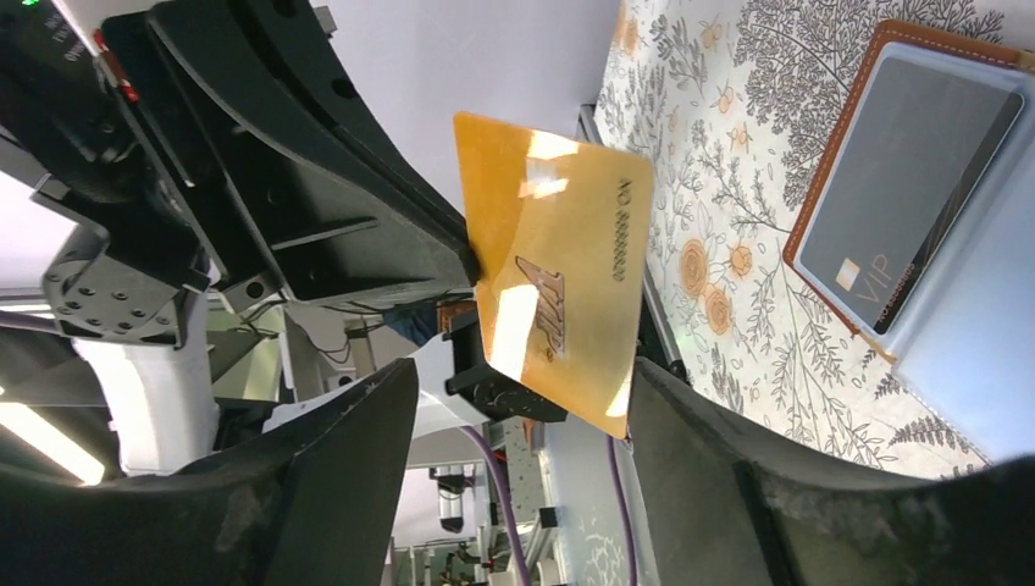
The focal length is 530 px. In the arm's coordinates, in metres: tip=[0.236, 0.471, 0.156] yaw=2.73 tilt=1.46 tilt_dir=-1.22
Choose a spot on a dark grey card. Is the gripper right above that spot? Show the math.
Dark grey card: pixel (936, 119)
Where the gripper would land: (530, 363)
Gap right in the image ≈ -0.004 m
Gap up in the image ≈ 0.074 m
Image right, in the arm's axes = (cos(yaw), sin(yaw)) = (cos(2.73), sin(2.73)) = (-0.916, 0.400)
Image up, in the arm's axes = (-sin(yaw), cos(yaw)) = (-0.400, -0.916)
Move = gap right × image right + gap up × image up = -0.004 × (-0.916, 0.400) + 0.074 × (-0.400, -0.916) = (-0.026, -0.069) m
Target = tip + move = (0.236, 0.471) + (-0.026, -0.069) = (0.210, 0.402) m
Distance to move = √((-0.026)² + (-0.069)²) = 0.074 m
Lined up (within 0.02 m)? 0.074 ≥ 0.02, so no
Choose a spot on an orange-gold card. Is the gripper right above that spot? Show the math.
Orange-gold card: pixel (554, 189)
Where the gripper would land: (530, 363)
Gap right in the image ≈ 0.031 m
Gap up in the image ≈ 0.045 m
Image right, in the arm's axes = (cos(yaw), sin(yaw)) = (cos(2.73), sin(2.73)) = (-0.916, 0.400)
Image up, in the arm's axes = (-sin(yaw), cos(yaw)) = (-0.400, -0.916)
Move = gap right × image right + gap up × image up = 0.031 × (-0.916, 0.400) + 0.045 × (-0.400, -0.916) = (-0.046, -0.029) m
Target = tip + move = (0.236, 0.471) + (-0.046, -0.029) = (0.190, 0.442) m
Distance to move = √((-0.046)² + (-0.029)²) = 0.054 m
Lined up (within 0.02 m)? 0.054 ≥ 0.02, so no
